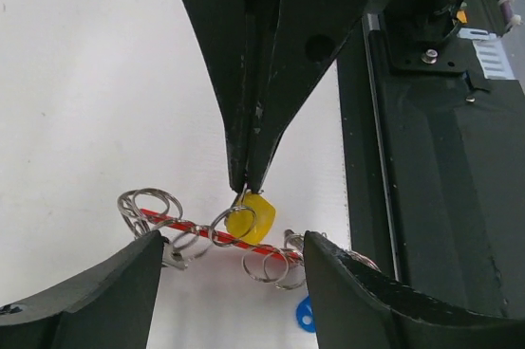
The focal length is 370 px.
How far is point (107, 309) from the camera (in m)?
0.089
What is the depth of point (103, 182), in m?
0.289
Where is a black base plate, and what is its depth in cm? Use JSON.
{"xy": [442, 202], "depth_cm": 28.2}
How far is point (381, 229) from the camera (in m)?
0.278
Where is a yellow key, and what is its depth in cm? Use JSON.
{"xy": [248, 221], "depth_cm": 16.5}
